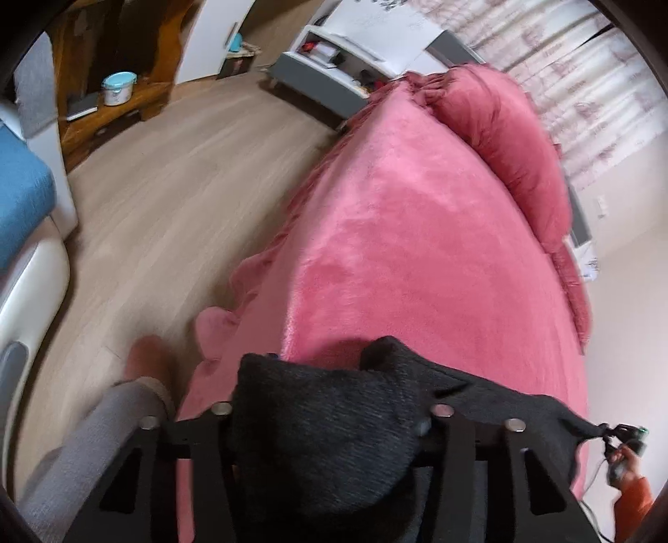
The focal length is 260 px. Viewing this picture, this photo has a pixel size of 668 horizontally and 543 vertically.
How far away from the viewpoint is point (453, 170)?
34.6 cm

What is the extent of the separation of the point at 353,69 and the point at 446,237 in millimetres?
1376

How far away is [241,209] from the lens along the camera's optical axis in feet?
2.18

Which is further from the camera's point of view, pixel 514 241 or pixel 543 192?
pixel 543 192

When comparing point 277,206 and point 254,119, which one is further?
point 254,119

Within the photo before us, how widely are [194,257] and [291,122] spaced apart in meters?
0.82

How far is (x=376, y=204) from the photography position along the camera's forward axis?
0.20m

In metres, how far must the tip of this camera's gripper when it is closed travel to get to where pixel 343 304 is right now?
0.03

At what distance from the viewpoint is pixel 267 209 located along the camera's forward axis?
2.337ft

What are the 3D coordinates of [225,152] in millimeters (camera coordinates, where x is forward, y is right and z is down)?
(717, -354, -460)

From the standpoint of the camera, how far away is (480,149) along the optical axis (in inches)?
24.52

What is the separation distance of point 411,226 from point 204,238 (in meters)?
0.54

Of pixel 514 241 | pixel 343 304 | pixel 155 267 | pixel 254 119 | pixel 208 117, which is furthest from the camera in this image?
pixel 254 119

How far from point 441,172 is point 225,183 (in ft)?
2.01

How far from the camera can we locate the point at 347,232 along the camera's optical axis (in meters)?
0.17

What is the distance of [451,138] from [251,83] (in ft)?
3.72

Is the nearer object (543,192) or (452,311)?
(452,311)

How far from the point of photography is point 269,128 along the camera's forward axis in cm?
88.4

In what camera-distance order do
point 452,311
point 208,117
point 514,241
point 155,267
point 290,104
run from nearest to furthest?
point 452,311
point 514,241
point 155,267
point 208,117
point 290,104

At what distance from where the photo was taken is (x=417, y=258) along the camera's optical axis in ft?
0.61

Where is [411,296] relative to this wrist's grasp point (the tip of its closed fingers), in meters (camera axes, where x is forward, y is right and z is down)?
(0.035, 0.053, -0.031)

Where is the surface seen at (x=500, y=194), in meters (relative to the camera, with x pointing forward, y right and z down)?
(0.525, 0.434, -0.246)

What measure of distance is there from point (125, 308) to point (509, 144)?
3.639ft

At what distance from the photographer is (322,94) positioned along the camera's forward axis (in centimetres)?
96.1

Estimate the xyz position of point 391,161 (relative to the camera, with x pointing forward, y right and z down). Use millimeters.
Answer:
(250, 65, -141)

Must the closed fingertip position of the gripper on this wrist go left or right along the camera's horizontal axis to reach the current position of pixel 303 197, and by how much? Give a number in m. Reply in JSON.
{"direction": "left", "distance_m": 0.049}

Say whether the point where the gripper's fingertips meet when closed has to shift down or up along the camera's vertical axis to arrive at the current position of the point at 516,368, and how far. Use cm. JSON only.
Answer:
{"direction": "down", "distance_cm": 4.5}
